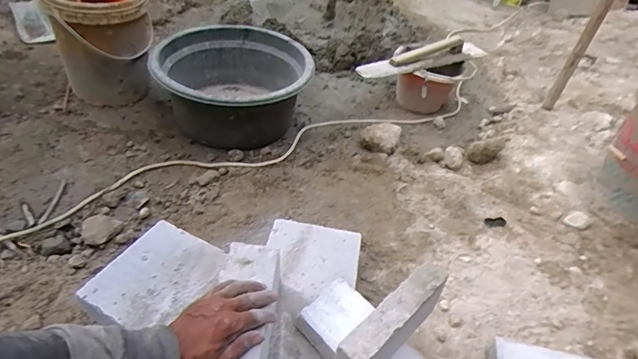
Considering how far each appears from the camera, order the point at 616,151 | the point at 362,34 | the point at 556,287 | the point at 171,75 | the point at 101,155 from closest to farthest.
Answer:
1. the point at 556,287
2. the point at 616,151
3. the point at 101,155
4. the point at 171,75
5. the point at 362,34

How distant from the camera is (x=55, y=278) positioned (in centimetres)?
90.1

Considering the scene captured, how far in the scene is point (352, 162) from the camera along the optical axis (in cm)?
131.4

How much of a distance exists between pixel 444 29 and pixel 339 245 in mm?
1958

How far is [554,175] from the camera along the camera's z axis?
131.9 centimetres

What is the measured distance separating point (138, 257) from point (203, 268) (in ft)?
0.399

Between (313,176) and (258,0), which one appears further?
(258,0)

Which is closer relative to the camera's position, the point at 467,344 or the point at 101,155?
the point at 467,344

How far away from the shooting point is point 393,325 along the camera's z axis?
525 millimetres

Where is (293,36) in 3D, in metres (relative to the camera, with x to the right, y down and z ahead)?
(-0.110, -0.630, 1.799)

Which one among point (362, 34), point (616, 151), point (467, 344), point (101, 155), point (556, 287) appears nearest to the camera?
point (467, 344)

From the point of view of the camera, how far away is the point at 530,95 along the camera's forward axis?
6.127 feet

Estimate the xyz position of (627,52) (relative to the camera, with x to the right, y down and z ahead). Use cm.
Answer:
(168.8, -69.7, 225.4)

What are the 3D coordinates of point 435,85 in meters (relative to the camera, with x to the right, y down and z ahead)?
(0.435, -0.350, 1.533)

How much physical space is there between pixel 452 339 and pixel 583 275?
1.401ft

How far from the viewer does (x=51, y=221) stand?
1.053 meters

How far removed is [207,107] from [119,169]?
32.4 centimetres

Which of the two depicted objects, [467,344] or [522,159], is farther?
[522,159]

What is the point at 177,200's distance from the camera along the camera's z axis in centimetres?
115.0

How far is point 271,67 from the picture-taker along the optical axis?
1.571 meters

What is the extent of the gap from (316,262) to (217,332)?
378mm

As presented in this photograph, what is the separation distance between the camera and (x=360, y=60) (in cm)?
180.2

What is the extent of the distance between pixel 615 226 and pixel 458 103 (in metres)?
0.765
